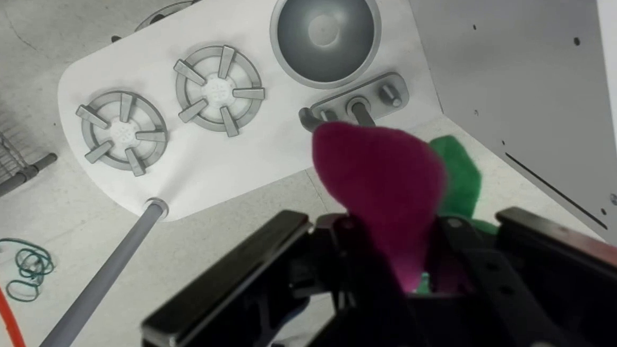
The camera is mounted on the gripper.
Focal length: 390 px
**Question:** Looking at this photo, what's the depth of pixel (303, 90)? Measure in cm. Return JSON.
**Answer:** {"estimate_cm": 60.1}

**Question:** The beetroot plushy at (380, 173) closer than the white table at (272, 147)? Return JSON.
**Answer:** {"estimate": true}

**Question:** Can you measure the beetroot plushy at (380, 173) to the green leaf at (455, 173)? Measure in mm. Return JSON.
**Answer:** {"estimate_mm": 36}

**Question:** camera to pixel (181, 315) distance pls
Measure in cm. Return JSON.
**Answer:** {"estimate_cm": 8.7}

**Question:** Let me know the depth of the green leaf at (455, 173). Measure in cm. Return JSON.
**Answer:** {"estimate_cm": 16.1}

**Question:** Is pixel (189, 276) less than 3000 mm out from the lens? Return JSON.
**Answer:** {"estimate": true}

